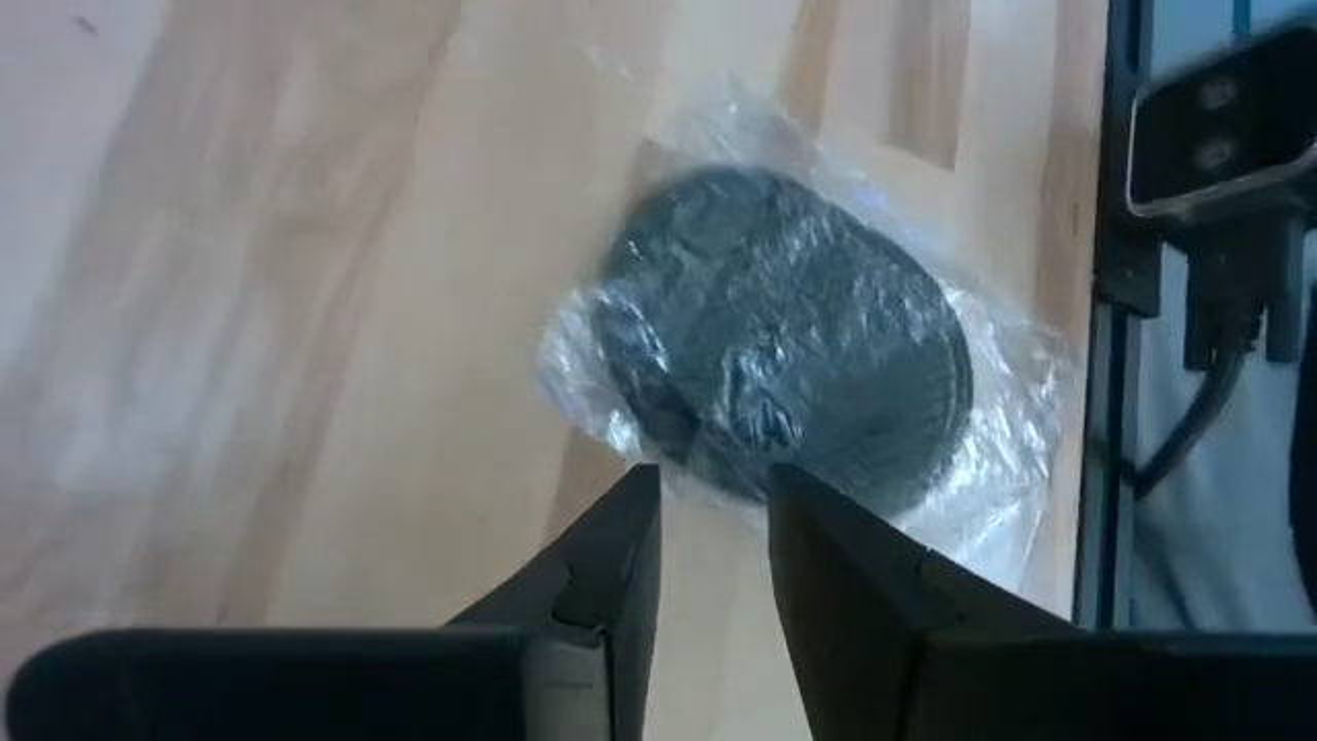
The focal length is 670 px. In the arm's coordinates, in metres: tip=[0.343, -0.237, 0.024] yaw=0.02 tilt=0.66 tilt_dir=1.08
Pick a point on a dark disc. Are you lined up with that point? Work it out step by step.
Dark disc: pixel (778, 330)
Spot straight below the gripper: (656, 500)
Error right in the picture ≈ 0.026 m
Error up in the picture ≈ 0.036 m
Picture right, in the arm's axes = (cos(yaw), sin(yaw)) = (cos(0.02), sin(0.02)) = (1.000, 0.020)
Picture up, in the arm's axes = (-sin(yaw), cos(yaw)) = (-0.020, 1.000)
Move = error right × picture right + error up × picture up = 0.026 × (1.000, 0.020) + 0.036 × (-0.020, 1.000) = (0.025, 0.037) m
Target = tip + move = (0.343, -0.237) + (0.025, 0.037) = (0.368, -0.200) m
Length of the move = √(0.025² + 0.037²) = 0.045 m
Lined up (within 0.02 m)? 0.045 ≥ 0.02, so no
